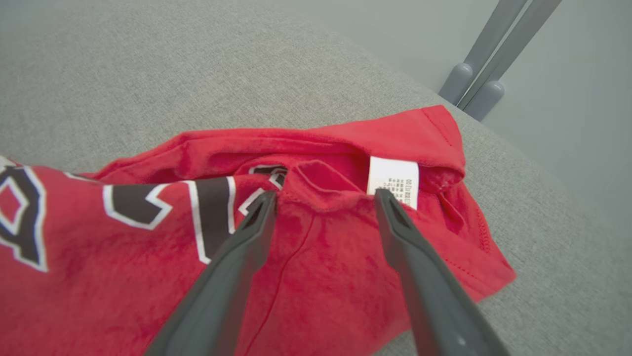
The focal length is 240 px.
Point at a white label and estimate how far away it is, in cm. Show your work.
Pixel: (394, 180)
Opposite edges: (368, 179), (418, 186)
Apparent size = sqrt((418 - 368)^2 + (186 - 179)^2) = 50 px
Real size ≈ 2.6 cm
Distance from the camera = focal length * real size / apparent size = 240 * 2.6 / 50 = 12.5 cm
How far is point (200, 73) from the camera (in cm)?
21.6
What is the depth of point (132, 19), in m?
0.261
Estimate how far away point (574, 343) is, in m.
0.130
